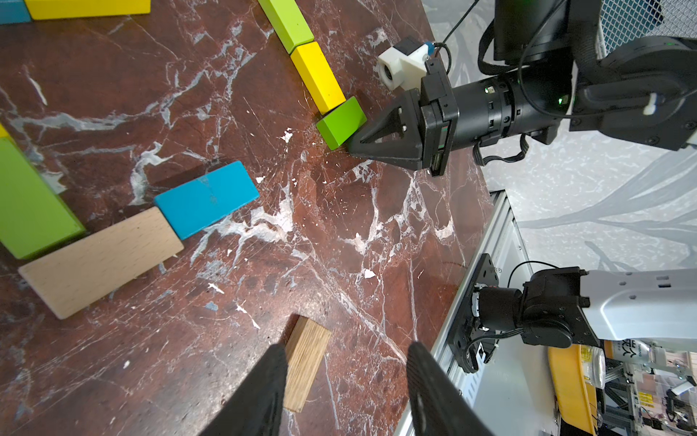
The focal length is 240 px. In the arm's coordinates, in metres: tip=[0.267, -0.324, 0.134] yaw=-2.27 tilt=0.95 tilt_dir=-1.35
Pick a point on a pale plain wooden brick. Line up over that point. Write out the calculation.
Pale plain wooden brick: at (100, 261)
Where the gripper would land: (243, 317)
Gap right in the picture ≈ -0.084 m
Gap up in the picture ≈ 0.036 m
Picture right, in the arm's axes = (cos(yaw), sin(yaw)) = (cos(-2.27), sin(-2.27)) = (-0.644, -0.765)
Picture up, in the arm's axes = (-sin(yaw), cos(yaw)) = (0.765, -0.644)
Move = gap right × picture right + gap up × picture up = -0.084 × (-0.644, -0.765) + 0.036 × (0.765, -0.644) = (0.082, 0.041) m
New position = tip + move = (0.267, -0.324) + (0.082, 0.041) = (0.349, -0.283) m
Distance to move = √(0.082² + 0.041²) = 0.092 m
Lined up before moving (within 0.02 m)? 0.092 ≥ 0.02, so no
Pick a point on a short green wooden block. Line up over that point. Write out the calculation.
Short green wooden block: at (342, 122)
Where the gripper would land: (243, 317)
Gap right in the picture ≈ 0.078 m
Gap up in the picture ≈ 0.178 m
Picture right, in the arm's axes = (cos(yaw), sin(yaw)) = (cos(-2.27), sin(-2.27)) = (-0.644, -0.765)
Picture up, in the arm's axes = (-sin(yaw), cos(yaw)) = (0.765, -0.644)
Move = gap right × picture right + gap up × picture up = 0.078 × (-0.644, -0.765) + 0.178 × (0.765, -0.644) = (0.086, -0.174) m
New position = tip + move = (0.267, -0.324) + (0.086, -0.174) = (0.353, -0.498) m
Distance to move = √(0.086² + (-0.174)²) = 0.194 m
Lined up before moving (within 0.02 m)? 0.194 ≥ 0.02, so no
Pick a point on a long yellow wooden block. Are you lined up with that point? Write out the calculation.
Long yellow wooden block: at (319, 77)
Where the gripper would land: (243, 317)
Gap right in the picture ≈ 0.047 m
Gap up in the picture ≈ 0.210 m
Picture right, in the arm's axes = (cos(yaw), sin(yaw)) = (cos(-2.27), sin(-2.27)) = (-0.644, -0.765)
Picture up, in the arm's axes = (-sin(yaw), cos(yaw)) = (0.765, -0.644)
Move = gap right × picture right + gap up × picture up = 0.047 × (-0.644, -0.765) + 0.210 × (0.765, -0.644) = (0.130, -0.171) m
New position = tip + move = (0.267, -0.324) + (0.130, -0.171) = (0.397, -0.495) m
Distance to move = √(0.130² + (-0.171)²) = 0.215 m
Lined up (within 0.02 m)? 0.215 ≥ 0.02, so no
